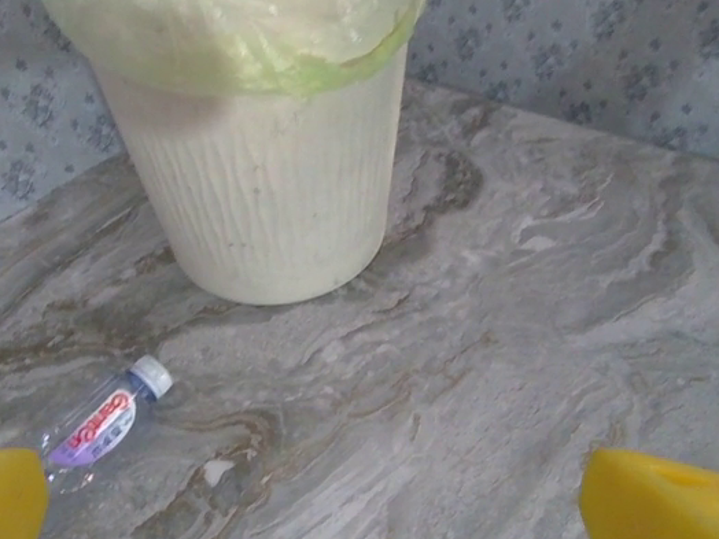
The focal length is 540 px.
[request] Going sideways, which direction moves the gripper toward the bottle: right or left?
[A] right
[B] left
[reply] B
[request] What 3D move in camera directions (left/right, up/down, forward/back) takes the bottle at pixel (99, 424) to the position of the greenish bag liner at pixel (221, 22)?
[A] left by 4 inches; up by 9 inches; back by 3 inches
[B] right by 4 inches; up by 9 inches; back by 3 inches
[C] right by 4 inches; down by 9 inches; back by 3 inches
[D] left by 4 inches; down by 9 inches; back by 3 inches
[reply] B
